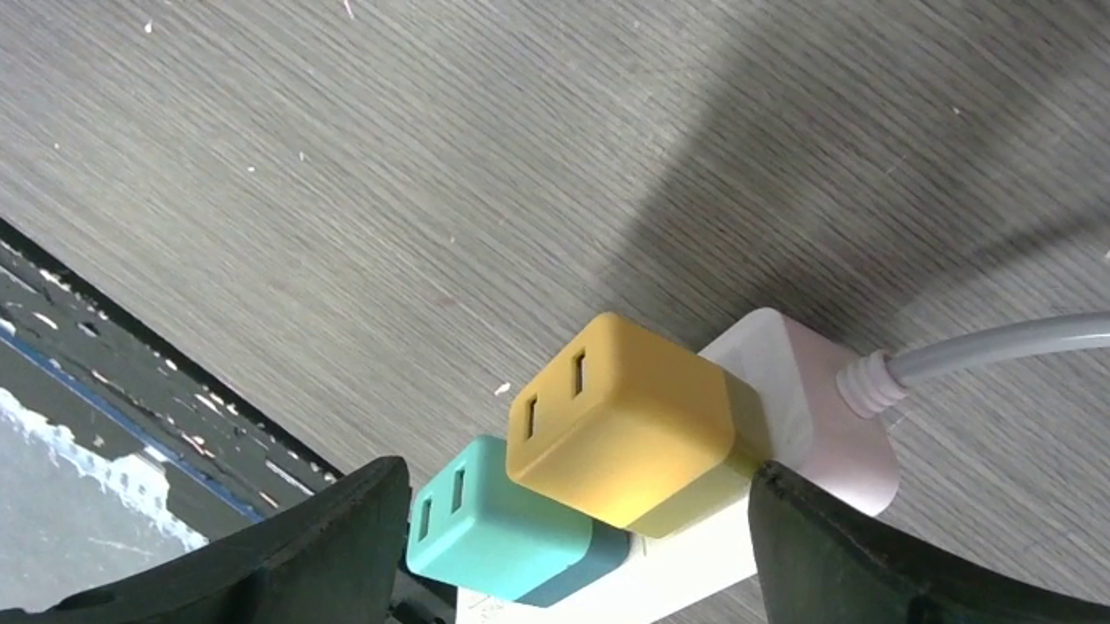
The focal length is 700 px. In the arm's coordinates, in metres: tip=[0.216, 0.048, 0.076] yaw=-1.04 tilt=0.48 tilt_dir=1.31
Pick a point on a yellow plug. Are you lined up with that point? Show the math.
Yellow plug: at (623, 414)
Going straight down, the gripper lands at: (574, 473)
Gap right in the picture ≈ 0.011 m
Gap up in the picture ≈ 0.020 m
Picture right, in the arm's axes = (cos(yaw), sin(yaw)) = (cos(-1.04), sin(-1.04)) = (0.506, -0.862)
Picture up, in the arm's axes = (-sin(yaw), cos(yaw)) = (0.862, 0.506)
Move = gap right * picture right + gap up * picture up = 0.011 * (0.506, -0.862) + 0.020 * (0.862, 0.506) = (0.023, 0.001) m
Goal = tip + move = (0.216, 0.048) + (0.023, 0.001) = (0.239, 0.049) m
Distance to move = sqrt(0.023^2 + 0.001^2) = 0.023 m
Lined up (within 0.02 m)? 0.023 >= 0.02, so no
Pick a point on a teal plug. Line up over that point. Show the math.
Teal plug: at (494, 518)
Going straight down, the gripper lands at: (574, 473)
Gap right in the picture ≈ -0.019 m
Gap up in the picture ≈ -0.017 m
Picture right, in the arm's axes = (cos(yaw), sin(yaw)) = (cos(-1.04), sin(-1.04)) = (0.506, -0.862)
Picture up, in the arm's axes = (-sin(yaw), cos(yaw)) = (0.862, 0.506)
Move = gap right * picture right + gap up * picture up = -0.019 * (0.506, -0.862) + (-0.017) * (0.862, 0.506) = (-0.024, 0.008) m
Goal = tip + move = (0.216, 0.048) + (-0.024, 0.008) = (0.192, 0.056) m
Distance to move = sqrt((-0.024)^2 + 0.008^2) = 0.025 m
Already lined up (within 0.02 m)? 0.025 >= 0.02, so no
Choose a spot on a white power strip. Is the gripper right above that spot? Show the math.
White power strip: at (671, 574)
Going straight down, the gripper lands at: (574, 473)
Gap right in the picture ≈ 0.020 m
Gap up in the picture ≈ -0.033 m
Picture right, in the arm's axes = (cos(yaw), sin(yaw)) = (cos(-1.04), sin(-1.04)) = (0.506, -0.862)
Picture up, in the arm's axes = (-sin(yaw), cos(yaw)) = (0.862, 0.506)
Move = gap right * picture right + gap up * picture up = 0.020 * (0.506, -0.862) + (-0.033) * (0.862, 0.506) = (-0.018, -0.034) m
Goal = tip + move = (0.216, 0.048) + (-0.018, -0.034) = (0.198, 0.014) m
Distance to move = sqrt((-0.018)^2 + (-0.034)^2) = 0.038 m
Lined up (within 0.02 m)? 0.038 >= 0.02, so no
